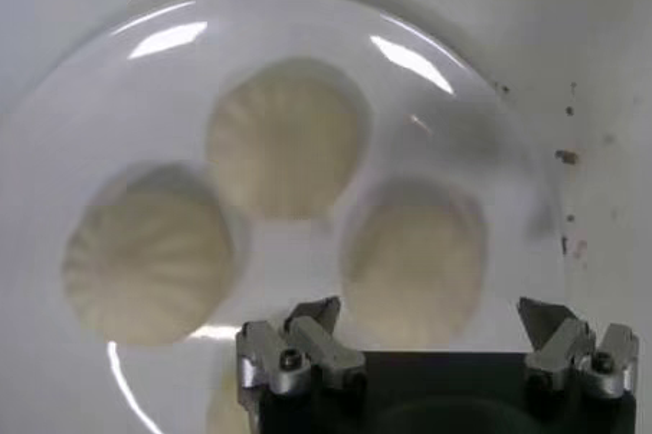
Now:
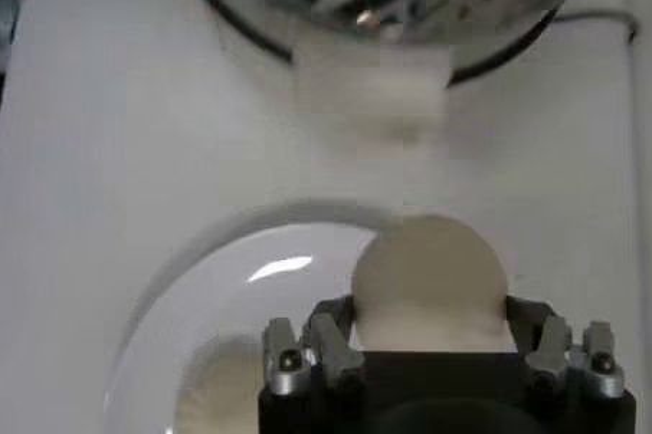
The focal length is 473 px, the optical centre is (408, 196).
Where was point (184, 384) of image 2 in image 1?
[95, 220]
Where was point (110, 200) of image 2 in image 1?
out of view
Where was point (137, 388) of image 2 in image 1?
[17, 225]
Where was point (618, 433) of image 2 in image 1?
on the gripper
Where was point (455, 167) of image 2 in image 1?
out of view
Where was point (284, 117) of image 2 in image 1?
out of view
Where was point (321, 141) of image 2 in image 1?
out of view
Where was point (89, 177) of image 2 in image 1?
out of view
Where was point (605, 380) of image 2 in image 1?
on the gripper
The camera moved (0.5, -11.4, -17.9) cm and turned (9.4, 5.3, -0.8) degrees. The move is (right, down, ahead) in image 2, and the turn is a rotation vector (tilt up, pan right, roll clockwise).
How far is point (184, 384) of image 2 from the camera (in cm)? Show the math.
Same point in image 1: (95, 220)
Lens distortion: small
Without the rotation = (95, 220) rotated by (-9.4, -5.3, 0.8) degrees = (19, 299)
Parallax in x = 19 - 184 = -165 px
Pixels from centre = 19 - 408 = -389 px
Depth = (focal length · move right - pixels from centre · move ahead) / parallax = (473 · 0.5 - (-389) · (-17.9)) / (-165) = (236.5 - 6963.1) / (-165) = -6726.6 / (-165) = 40.8 cm
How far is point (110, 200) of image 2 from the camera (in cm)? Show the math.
Same point in image 1: out of view, so can't triangulate
Depth by eye ≈ 42.3 cm
